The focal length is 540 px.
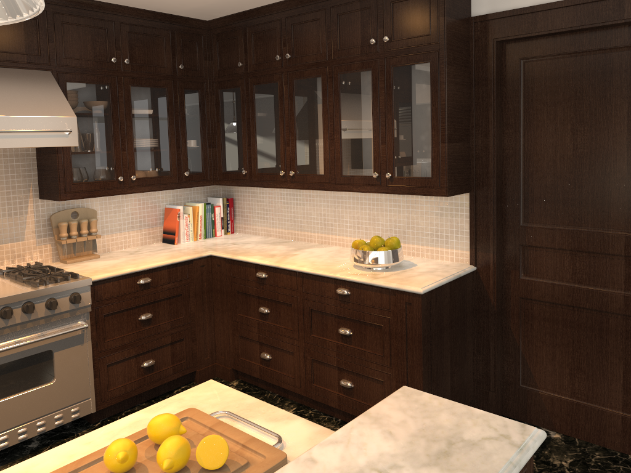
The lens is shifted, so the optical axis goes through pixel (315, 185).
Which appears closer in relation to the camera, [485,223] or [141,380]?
[485,223]

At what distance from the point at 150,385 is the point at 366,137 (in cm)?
210

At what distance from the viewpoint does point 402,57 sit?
3.05 meters

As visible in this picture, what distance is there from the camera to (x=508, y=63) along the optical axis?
9.99 feet

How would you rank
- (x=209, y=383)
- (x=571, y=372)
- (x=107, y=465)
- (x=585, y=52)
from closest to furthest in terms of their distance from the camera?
(x=107, y=465) → (x=209, y=383) → (x=585, y=52) → (x=571, y=372)

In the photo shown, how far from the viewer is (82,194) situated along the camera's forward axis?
3.44 metres

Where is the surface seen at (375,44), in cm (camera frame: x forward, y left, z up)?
(316, -35, 82)

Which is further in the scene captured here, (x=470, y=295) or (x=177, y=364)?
(x=177, y=364)

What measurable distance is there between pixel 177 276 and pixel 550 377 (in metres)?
2.36

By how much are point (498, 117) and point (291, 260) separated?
4.96ft

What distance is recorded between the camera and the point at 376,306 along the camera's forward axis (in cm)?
294

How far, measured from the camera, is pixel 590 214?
9.33 feet

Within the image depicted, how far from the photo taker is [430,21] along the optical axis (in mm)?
2923

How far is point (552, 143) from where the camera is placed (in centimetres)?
294

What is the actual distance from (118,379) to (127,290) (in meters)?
0.55

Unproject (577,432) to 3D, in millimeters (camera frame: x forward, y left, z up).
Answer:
(2965, -1426, -1347)

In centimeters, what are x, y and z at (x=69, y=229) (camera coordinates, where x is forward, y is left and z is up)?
(359, 162, -29)

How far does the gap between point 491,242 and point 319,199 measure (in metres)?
1.30

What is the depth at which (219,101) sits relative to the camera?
4.13 m

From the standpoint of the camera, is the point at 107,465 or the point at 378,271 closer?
the point at 107,465

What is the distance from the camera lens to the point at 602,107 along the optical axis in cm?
277

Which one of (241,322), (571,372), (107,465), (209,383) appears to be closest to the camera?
(107,465)

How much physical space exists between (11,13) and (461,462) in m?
0.97
